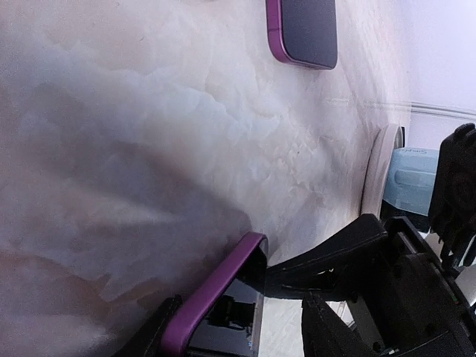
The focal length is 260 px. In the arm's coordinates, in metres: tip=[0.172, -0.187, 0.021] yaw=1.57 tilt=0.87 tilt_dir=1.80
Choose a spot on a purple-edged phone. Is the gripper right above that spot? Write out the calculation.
Purple-edged phone: at (217, 323)
Where the gripper would land: (242, 308)
Gap right in the picture ≈ -0.016 m
Gap up in the picture ≈ 0.007 m, after correcting for the viewing angle (in raw pixels, the point is below the landing spot)
Picture right, in the arm's axes = (cos(yaw), sin(yaw)) = (cos(1.57), sin(1.57)) = (0.001, 1.000)
Picture up, in the arm's axes = (-sin(yaw), cos(yaw)) = (-1.000, 0.001)
Move = gap right * picture right + gap up * picture up = -0.016 * (0.001, 1.000) + 0.007 * (-1.000, 0.001) = (-0.007, -0.016) m
New position = tip + move = (0.172, -0.187) + (-0.007, -0.016) = (0.165, -0.203) m
Length of the move = sqrt((-0.007)^2 + (-0.016)^2) = 0.017 m
Lined up (within 0.02 m)? 0.017 < 0.02, so yes
